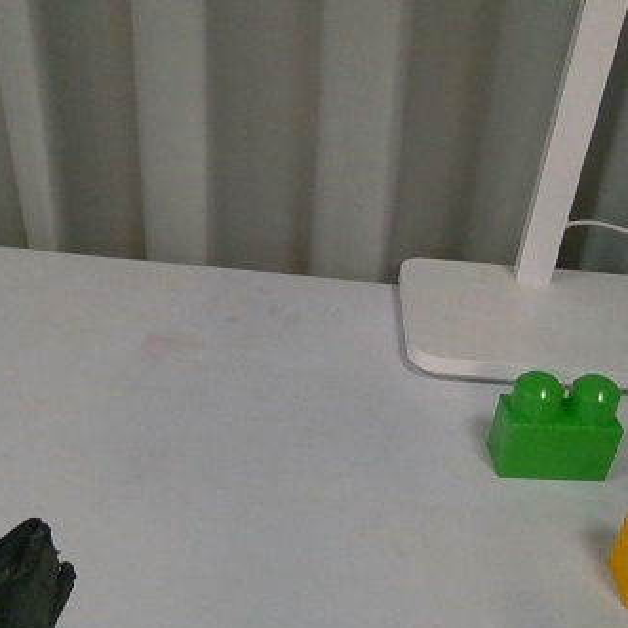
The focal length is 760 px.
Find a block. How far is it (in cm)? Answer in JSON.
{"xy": [549, 434], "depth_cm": 43.4}
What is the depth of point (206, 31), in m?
0.613
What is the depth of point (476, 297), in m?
0.623
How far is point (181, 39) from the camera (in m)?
0.611
